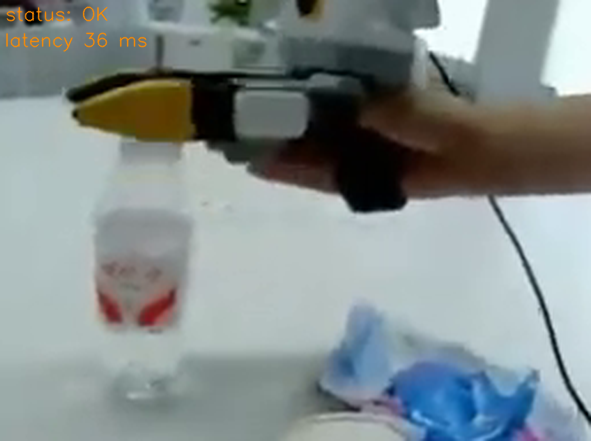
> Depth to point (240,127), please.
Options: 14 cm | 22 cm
22 cm
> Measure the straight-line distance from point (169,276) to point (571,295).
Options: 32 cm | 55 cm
55 cm
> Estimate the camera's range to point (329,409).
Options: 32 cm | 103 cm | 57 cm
32 cm
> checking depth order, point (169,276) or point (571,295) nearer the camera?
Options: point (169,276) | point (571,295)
point (169,276)
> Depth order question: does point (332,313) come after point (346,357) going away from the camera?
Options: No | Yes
Yes
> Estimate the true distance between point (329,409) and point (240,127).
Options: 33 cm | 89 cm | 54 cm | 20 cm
20 cm
